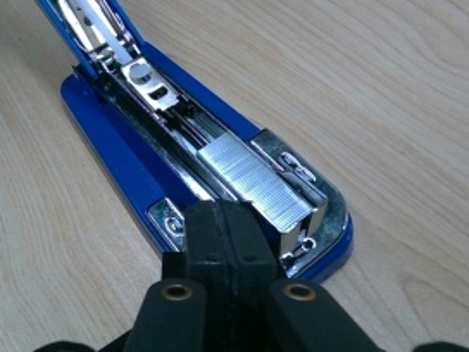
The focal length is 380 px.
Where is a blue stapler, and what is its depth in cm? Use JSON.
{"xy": [183, 152], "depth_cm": 12.5}
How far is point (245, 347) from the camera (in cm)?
7.8
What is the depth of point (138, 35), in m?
0.151
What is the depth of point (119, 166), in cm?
14.2
